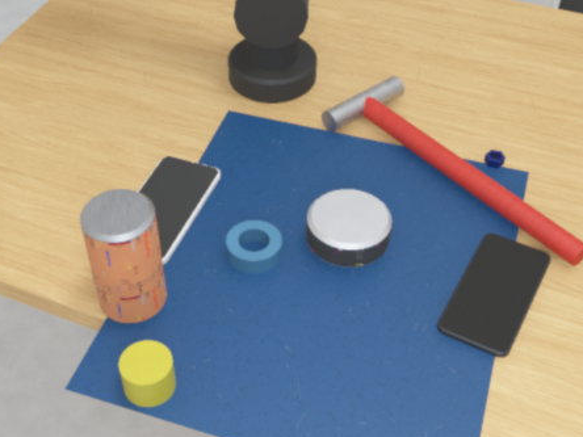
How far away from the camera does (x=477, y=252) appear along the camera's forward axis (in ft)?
2.783

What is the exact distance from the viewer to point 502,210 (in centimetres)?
88.2

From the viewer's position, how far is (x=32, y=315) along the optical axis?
1.739 meters

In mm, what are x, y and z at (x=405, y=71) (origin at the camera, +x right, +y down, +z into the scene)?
(144, -188, 1078)

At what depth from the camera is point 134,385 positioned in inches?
27.53

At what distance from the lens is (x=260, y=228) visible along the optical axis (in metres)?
0.851

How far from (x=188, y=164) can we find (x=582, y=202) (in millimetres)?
430

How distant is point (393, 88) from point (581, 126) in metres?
0.223

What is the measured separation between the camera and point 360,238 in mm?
822

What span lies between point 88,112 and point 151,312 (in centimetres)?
33.9

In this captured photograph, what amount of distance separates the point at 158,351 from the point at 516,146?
0.496 m

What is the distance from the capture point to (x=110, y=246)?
0.703m

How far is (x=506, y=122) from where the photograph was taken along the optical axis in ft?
3.308

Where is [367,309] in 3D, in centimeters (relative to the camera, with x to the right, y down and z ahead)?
(7.2, 8.7, 80.5)

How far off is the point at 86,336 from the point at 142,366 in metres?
1.045

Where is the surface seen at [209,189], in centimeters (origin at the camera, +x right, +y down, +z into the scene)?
(-9.0, -3.2, 90.7)

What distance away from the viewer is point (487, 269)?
2.732ft

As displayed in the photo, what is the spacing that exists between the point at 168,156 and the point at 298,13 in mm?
218
